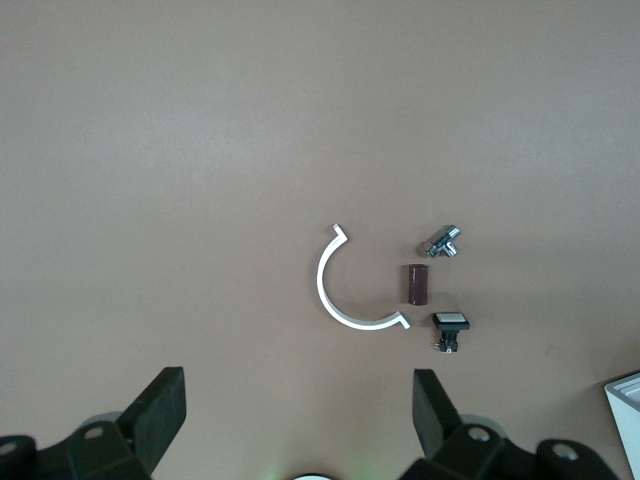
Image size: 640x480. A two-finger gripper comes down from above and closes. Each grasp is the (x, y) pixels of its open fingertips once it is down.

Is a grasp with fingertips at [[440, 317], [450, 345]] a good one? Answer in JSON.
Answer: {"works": false, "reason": "too_narrow"}

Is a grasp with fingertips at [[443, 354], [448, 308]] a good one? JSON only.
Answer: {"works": true}

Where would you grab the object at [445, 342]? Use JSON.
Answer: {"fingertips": [[429, 331], [461, 331]]}

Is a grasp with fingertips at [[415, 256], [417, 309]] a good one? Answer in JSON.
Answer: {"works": true}

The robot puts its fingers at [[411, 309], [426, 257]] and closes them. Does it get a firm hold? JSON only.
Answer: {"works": true}

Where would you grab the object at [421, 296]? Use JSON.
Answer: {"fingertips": [[402, 283], [431, 283]]}

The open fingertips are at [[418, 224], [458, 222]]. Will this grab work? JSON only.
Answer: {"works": false, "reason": "slips"}

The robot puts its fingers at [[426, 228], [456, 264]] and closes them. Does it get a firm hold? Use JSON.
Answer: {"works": true}

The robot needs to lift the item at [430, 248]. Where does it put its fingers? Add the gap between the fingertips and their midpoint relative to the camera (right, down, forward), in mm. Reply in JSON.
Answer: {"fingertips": [[433, 230], [455, 258]], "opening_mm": 59, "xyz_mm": [192, 1, 614]}

